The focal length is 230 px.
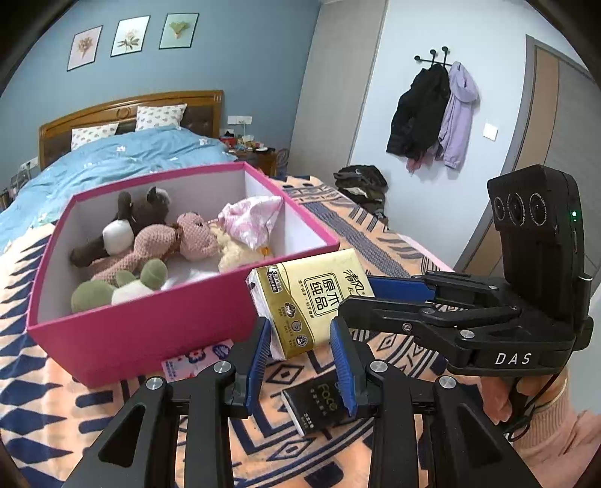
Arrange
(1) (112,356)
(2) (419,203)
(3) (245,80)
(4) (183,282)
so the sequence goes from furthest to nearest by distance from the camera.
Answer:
1. (3) (245,80)
2. (2) (419,203)
3. (4) (183,282)
4. (1) (112,356)

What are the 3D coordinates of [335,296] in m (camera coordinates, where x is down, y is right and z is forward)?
(0.019, 0.020, 0.134)

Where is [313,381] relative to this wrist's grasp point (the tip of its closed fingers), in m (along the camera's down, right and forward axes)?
(0.073, 0.011, 0.063)

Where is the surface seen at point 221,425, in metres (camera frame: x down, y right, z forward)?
(0.047, -0.023, 0.053)

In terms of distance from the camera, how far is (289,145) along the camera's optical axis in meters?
2.305

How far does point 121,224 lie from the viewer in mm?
226

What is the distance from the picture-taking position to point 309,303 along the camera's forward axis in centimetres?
12.6

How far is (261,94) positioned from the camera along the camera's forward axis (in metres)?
1.761

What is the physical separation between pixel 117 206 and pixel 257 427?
339mm

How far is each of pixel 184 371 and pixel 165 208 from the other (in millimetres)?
222

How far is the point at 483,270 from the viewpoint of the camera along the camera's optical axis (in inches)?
44.62

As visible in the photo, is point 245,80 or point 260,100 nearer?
point 245,80

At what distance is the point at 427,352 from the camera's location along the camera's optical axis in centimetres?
25.7

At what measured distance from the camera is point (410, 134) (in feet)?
3.550

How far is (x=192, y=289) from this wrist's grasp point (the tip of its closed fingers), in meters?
0.077

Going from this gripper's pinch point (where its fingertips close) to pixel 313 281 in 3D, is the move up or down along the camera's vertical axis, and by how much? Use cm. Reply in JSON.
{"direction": "up", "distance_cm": 2.5}

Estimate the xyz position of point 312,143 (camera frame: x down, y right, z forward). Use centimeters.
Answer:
(-117.9, 9.9, 203.8)

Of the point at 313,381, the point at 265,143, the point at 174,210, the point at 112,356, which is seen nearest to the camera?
the point at 112,356

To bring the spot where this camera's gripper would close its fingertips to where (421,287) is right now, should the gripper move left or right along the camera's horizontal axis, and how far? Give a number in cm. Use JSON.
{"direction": "right", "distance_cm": 8.3}

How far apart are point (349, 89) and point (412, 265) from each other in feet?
5.987

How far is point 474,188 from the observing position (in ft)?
3.386

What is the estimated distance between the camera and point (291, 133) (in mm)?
2216

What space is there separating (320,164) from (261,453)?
2.195 metres

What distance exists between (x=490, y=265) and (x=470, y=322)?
57.96 inches

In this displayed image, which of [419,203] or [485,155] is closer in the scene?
[485,155]

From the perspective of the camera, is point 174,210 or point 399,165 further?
point 399,165

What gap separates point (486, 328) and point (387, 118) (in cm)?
176.3
